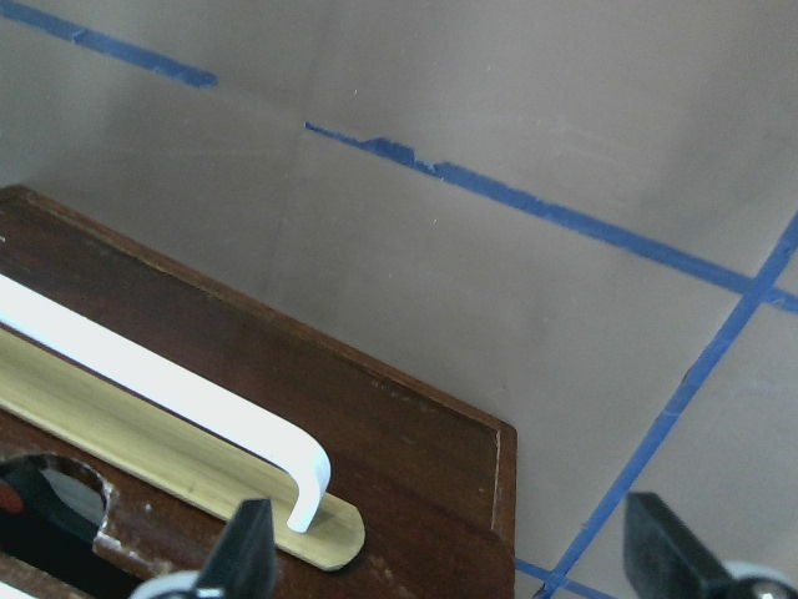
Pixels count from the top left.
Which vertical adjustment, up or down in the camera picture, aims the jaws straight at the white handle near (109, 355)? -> up
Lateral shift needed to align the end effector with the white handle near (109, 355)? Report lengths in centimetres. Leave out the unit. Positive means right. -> -10.8
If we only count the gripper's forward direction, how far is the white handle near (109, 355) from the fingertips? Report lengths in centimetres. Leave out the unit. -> 3.4
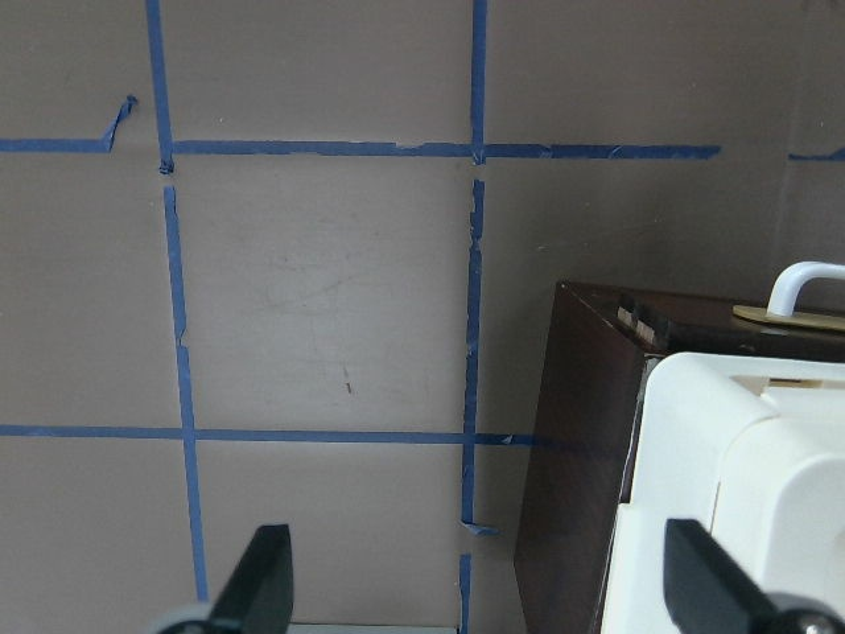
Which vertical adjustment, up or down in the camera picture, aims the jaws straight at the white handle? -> up
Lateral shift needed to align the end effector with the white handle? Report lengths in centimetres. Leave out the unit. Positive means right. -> 19.5
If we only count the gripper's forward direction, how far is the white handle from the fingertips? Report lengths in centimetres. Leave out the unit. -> 19.1
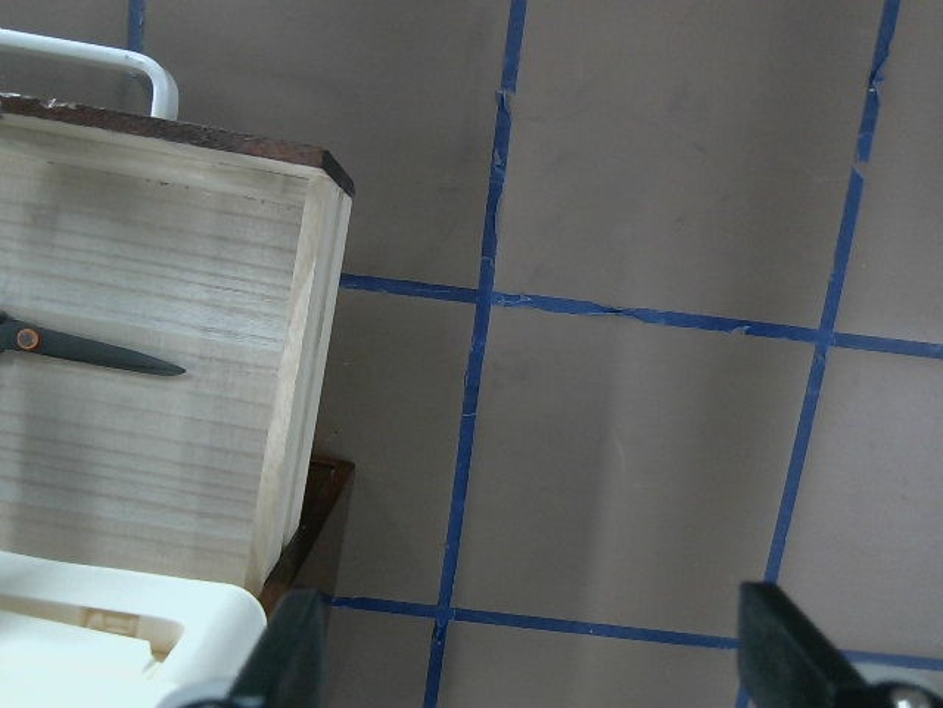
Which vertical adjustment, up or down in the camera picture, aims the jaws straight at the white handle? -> up
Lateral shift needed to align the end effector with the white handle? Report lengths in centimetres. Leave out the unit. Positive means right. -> -15.6
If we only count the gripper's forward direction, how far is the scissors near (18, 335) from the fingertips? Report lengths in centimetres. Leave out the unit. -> 19.7
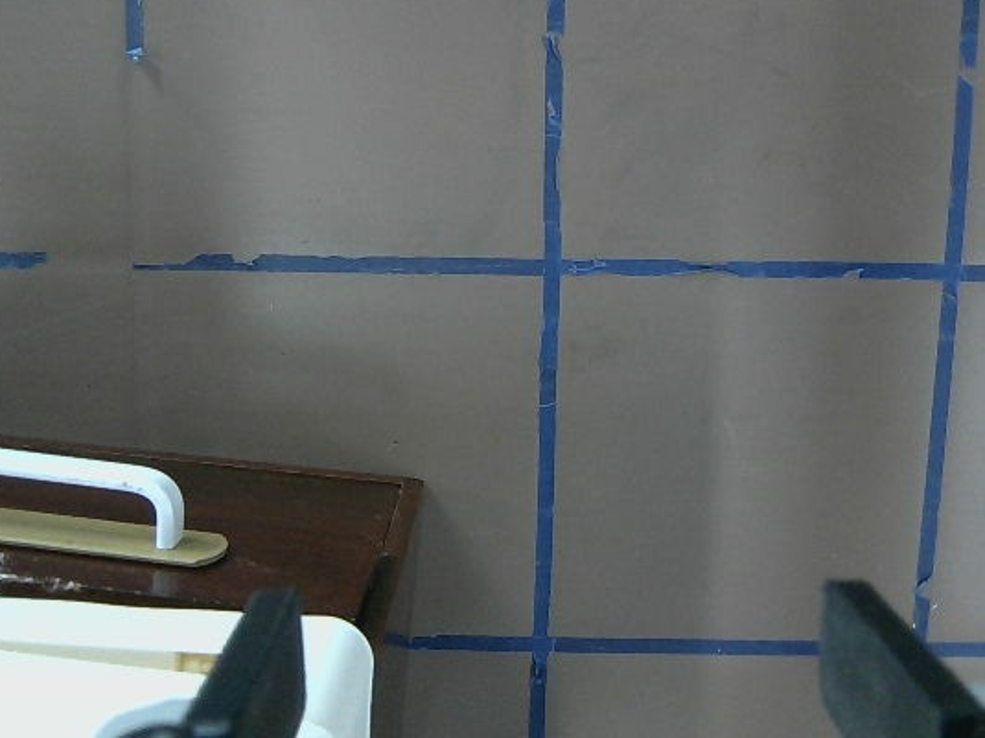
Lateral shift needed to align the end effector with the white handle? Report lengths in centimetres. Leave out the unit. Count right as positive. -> -15.3
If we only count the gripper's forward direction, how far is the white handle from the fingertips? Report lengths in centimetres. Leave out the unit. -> 19.1
